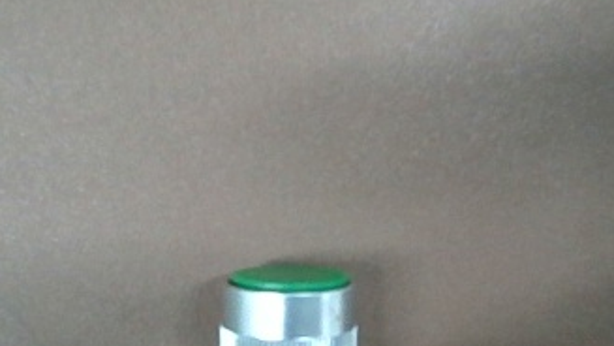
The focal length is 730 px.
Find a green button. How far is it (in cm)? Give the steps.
Position in the image: (280, 277)
Edge pixels: (230, 278), (348, 278)
Span in the image = 348 - 230 = 118 px
Actual span ≈ 2.3 cm
Depth = focal length * actual span / span in the image = 730 * 2.3 / 118 = 14.2 cm
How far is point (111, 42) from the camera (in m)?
0.150
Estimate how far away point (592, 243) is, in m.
0.159
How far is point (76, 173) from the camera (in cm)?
15.1
